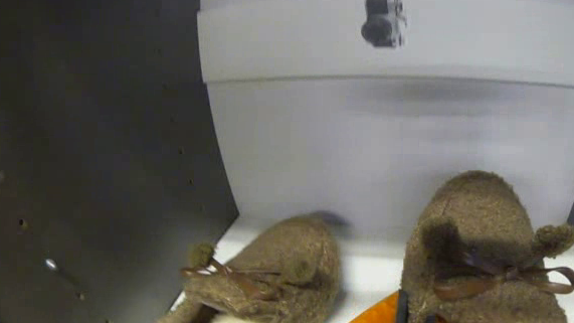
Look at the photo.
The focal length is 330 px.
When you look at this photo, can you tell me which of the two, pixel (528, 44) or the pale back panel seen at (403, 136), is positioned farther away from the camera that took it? Of pixel (528, 44) and the pale back panel seen at (403, 136), the one sitting further away is the pale back panel seen at (403, 136).
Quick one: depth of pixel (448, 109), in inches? Pixel (448, 109) sits 8.7 inches from the camera.
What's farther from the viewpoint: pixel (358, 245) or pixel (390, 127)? Comparing pixel (358, 245) with pixel (390, 127), the object at greater depth is pixel (358, 245).
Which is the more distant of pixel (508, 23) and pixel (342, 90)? Between pixel (508, 23) and pixel (342, 90), the one lying at greater depth is pixel (342, 90).
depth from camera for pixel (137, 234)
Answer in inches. Looking through the camera, pixel (137, 234) is about 8.7 inches away.
